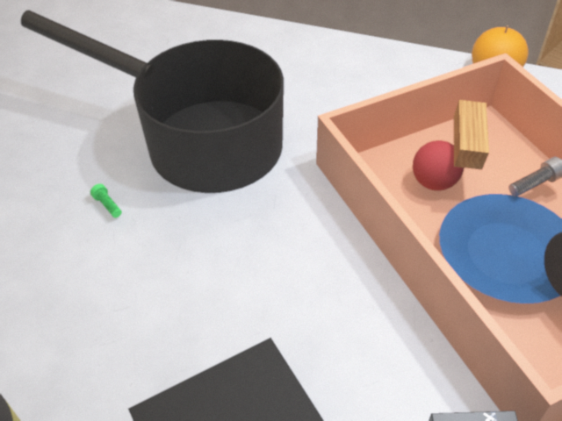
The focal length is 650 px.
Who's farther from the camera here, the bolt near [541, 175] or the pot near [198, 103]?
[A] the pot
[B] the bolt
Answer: [A]
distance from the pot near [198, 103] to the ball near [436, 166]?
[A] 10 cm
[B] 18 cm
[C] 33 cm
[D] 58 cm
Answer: [C]
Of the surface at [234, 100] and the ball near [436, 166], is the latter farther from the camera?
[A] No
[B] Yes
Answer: [A]
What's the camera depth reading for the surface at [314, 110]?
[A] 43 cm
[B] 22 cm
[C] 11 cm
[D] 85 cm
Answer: [D]
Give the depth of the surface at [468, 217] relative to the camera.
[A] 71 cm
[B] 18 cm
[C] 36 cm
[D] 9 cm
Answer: [A]
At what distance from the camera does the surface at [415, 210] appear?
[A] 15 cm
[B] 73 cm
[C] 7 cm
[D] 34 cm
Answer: [B]
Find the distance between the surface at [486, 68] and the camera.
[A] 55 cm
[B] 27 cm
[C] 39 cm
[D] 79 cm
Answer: [D]
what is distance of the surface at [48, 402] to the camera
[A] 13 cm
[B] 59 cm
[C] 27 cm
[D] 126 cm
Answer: [B]
